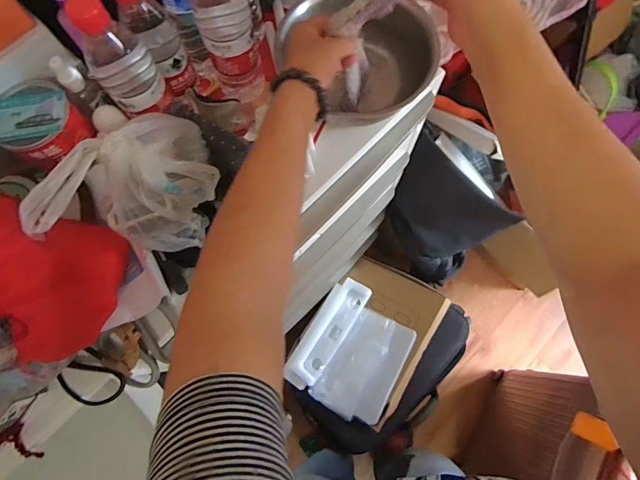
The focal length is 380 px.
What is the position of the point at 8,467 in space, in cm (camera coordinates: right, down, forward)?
(-36.1, 26.4, 43.4)

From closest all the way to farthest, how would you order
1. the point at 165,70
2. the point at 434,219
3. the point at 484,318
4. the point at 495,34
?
the point at 495,34
the point at 165,70
the point at 434,219
the point at 484,318

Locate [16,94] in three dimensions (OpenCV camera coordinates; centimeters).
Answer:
(-32.4, -15.6, 39.9)

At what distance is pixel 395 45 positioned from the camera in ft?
1.720

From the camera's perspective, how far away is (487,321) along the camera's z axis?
1409 millimetres

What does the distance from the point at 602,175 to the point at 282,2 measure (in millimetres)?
512

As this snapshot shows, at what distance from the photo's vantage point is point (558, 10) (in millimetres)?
667

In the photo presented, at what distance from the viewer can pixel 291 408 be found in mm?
1302

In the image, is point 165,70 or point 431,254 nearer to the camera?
point 165,70

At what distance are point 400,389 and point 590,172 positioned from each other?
0.881 meters

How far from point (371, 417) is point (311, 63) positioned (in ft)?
3.087

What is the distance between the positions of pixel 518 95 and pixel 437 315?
83.4 cm

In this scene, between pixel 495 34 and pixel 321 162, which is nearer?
pixel 495 34

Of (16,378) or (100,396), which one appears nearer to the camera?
(16,378)

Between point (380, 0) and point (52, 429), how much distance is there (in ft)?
2.011

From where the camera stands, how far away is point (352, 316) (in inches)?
43.84

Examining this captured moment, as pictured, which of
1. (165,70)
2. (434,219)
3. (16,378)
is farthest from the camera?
(434,219)

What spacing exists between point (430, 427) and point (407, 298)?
1.743 feet

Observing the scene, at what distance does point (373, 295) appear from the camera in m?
1.143

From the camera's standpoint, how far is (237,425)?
9.02 inches

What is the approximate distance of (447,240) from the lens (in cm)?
104.2

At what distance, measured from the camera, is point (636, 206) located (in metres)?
0.267

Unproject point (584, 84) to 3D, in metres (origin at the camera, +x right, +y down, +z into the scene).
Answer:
(0.742, -0.437, 1.067)
